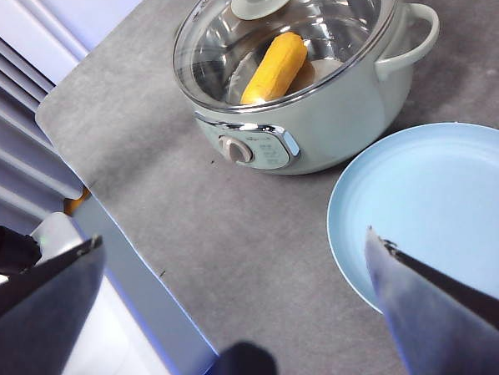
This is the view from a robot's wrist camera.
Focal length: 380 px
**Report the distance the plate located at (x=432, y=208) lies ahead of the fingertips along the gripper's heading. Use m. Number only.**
0.203

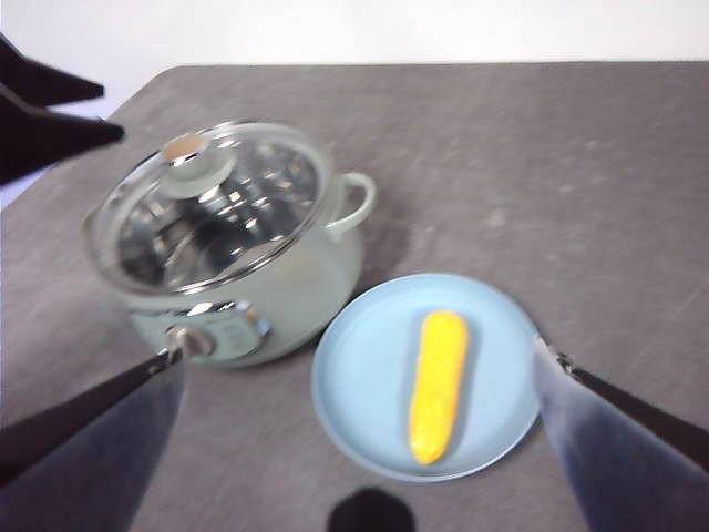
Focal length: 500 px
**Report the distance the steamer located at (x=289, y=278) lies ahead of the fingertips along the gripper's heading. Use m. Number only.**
0.273

